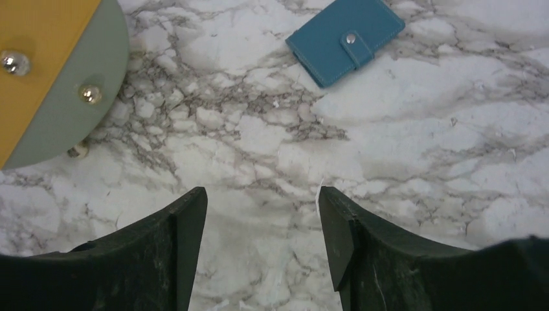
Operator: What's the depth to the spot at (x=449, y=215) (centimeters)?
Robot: Somewhere near 26.7cm.
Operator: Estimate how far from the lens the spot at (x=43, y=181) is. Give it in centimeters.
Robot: It's roughly 38.0cm from the lens.
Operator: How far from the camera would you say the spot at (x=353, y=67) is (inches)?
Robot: The depth is 11.6in.
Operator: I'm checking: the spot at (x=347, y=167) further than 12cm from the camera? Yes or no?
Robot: yes
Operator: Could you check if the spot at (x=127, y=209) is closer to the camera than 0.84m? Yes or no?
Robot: yes
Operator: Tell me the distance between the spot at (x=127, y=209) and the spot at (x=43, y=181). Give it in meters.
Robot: It's about 0.144m.
